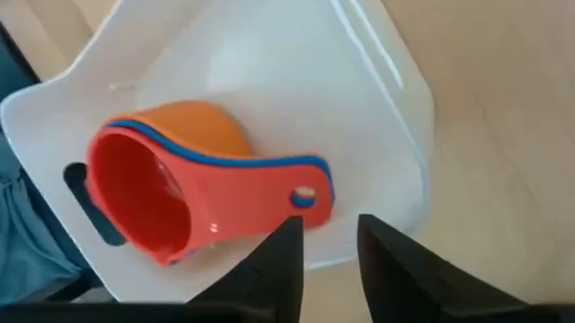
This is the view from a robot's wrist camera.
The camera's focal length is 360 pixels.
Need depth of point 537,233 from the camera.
The camera is 15.6 centimetres from point 537,233.
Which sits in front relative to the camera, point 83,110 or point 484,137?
Point 484,137, I think.
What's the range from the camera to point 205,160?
15.1 centimetres.
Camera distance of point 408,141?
17.0 centimetres or so.
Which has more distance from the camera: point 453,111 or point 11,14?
It's point 11,14.
